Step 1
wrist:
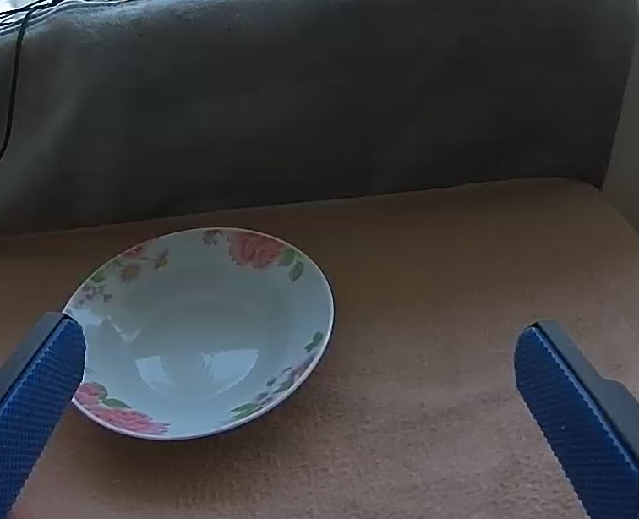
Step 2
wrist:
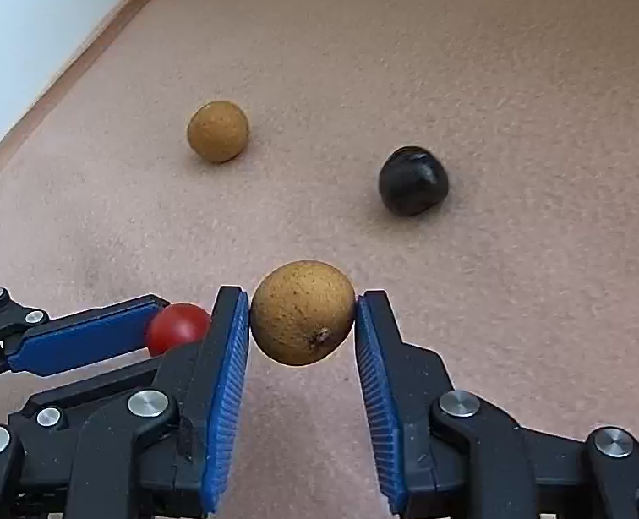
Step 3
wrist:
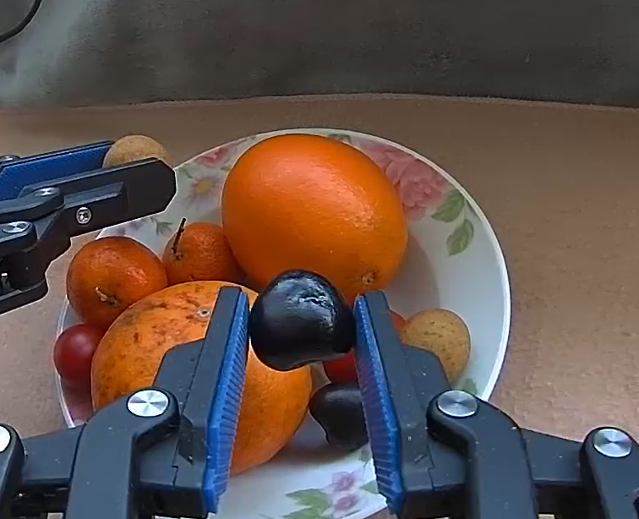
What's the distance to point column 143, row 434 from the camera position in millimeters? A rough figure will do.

74

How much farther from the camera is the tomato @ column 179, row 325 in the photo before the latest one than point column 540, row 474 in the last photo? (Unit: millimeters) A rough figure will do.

89

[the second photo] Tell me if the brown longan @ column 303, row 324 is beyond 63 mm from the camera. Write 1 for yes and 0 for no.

1

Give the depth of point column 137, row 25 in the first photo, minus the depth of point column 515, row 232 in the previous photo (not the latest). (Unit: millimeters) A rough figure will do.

157

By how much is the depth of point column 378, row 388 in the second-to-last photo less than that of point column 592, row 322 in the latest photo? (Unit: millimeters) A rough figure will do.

94

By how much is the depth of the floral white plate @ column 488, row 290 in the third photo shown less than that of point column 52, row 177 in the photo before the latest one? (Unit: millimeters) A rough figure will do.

99

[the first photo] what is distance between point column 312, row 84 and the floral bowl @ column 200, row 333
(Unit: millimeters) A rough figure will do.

192

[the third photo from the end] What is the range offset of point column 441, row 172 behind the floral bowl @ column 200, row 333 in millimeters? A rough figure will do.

78

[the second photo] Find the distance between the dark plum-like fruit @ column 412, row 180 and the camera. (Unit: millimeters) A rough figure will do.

174

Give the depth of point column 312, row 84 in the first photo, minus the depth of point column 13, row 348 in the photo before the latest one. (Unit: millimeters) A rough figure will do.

206

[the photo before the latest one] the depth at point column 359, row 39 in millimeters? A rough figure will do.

235

